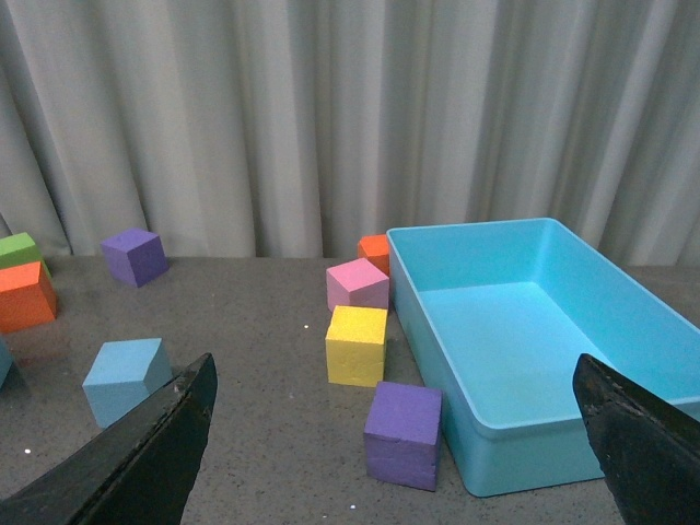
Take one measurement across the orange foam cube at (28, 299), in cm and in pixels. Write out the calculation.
Real size ≈ 8.5 cm
Edges: (28, 263), (28, 326)
Size in the image = 326 - 263 = 63 px
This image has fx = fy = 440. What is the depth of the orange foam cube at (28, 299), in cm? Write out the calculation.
Depth = focal length · real size / size in the image = 440 · 8.5 / 63 = 59.4 cm
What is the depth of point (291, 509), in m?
0.352
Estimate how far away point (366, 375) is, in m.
0.456
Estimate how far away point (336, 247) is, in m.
0.758
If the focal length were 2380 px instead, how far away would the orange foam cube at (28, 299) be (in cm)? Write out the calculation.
Depth = focal length · real size / size in the image = 2380 · 8.5 / 63 = 321.1 cm
